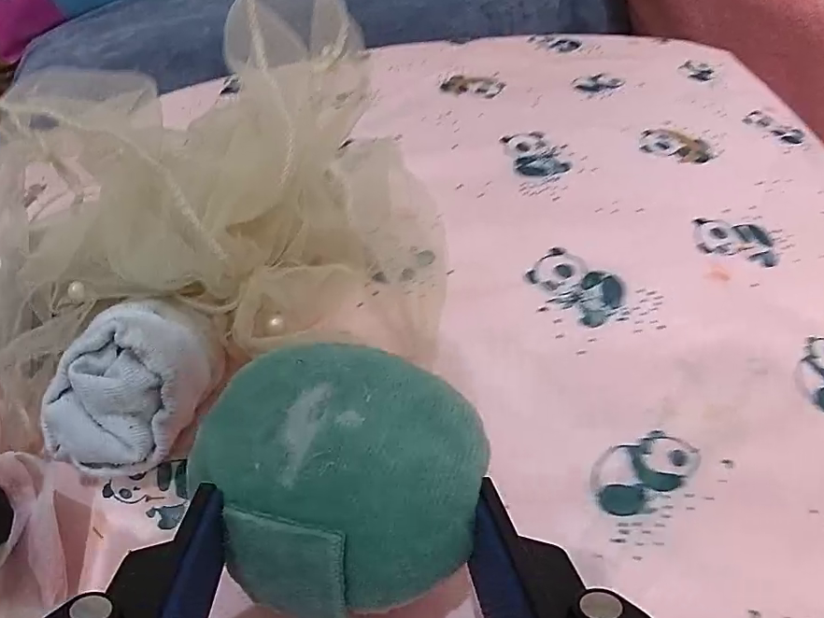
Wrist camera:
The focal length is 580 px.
[request] Would you mind estimating how wide the teal plush ball located at column 345, row 462 is?
A. 8.7 centimeters
B. 3.7 centimeters
C. 5.6 centimeters
[reply] C
